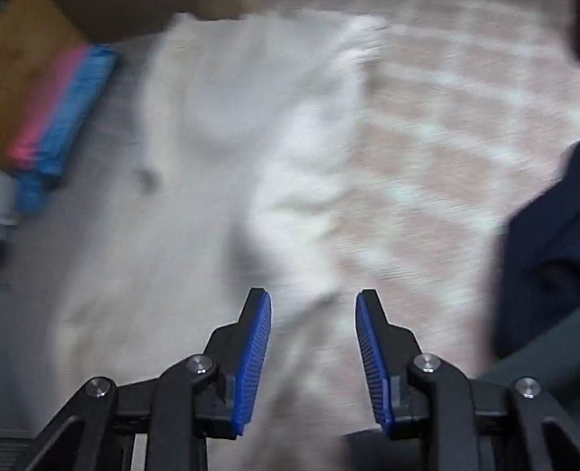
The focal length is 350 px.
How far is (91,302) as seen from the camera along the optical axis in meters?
0.195

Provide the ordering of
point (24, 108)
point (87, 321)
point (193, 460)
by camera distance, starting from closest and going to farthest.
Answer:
point (193, 460)
point (87, 321)
point (24, 108)

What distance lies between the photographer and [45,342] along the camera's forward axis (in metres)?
0.219

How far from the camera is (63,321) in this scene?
210 millimetres

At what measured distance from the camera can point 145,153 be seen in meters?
0.209

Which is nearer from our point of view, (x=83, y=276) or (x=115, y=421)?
(x=115, y=421)

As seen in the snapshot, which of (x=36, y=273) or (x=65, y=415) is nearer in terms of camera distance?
(x=65, y=415)

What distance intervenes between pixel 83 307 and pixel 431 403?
216mm

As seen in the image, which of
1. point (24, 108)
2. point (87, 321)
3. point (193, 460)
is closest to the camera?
point (193, 460)

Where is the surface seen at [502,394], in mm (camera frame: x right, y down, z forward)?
(51, 40, 66)

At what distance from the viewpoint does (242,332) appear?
9.6 cm

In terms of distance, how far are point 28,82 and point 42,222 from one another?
26.8cm

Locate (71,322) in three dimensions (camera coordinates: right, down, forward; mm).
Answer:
(-155, 64, 204)

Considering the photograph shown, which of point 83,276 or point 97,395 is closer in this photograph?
point 97,395

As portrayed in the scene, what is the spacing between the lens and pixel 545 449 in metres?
0.044

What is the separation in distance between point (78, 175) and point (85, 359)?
15.9 centimetres

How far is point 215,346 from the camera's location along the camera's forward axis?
9.1 cm

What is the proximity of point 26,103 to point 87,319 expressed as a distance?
1.235ft

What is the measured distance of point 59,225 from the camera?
252mm

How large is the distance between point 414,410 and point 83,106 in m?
0.405

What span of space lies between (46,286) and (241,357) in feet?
0.810

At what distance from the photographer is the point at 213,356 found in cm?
8.4

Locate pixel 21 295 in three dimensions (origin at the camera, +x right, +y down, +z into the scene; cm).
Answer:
(-27.7, 6.7, 27.2)
